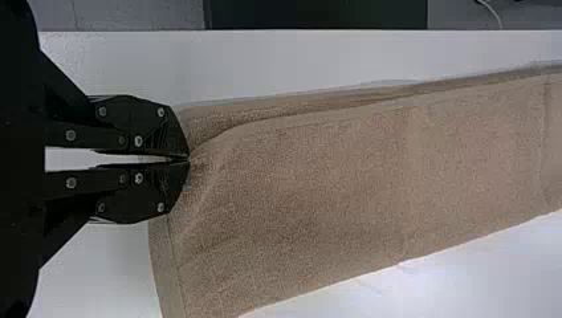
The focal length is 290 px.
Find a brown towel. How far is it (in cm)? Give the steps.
Position in the image: (332, 184)
Edges: (348, 91), (368, 270)
Apparent span = sqrt((368 - 348)^2 + (270 - 91)^2) = 180 px
Actual span: about 16.7 cm
Distance from the camera = focal length * actual span / apparent span = 290 * 16.7 / 180 = 26.9 cm
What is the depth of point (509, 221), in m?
0.318
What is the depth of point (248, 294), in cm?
23.8
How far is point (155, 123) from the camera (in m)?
0.170
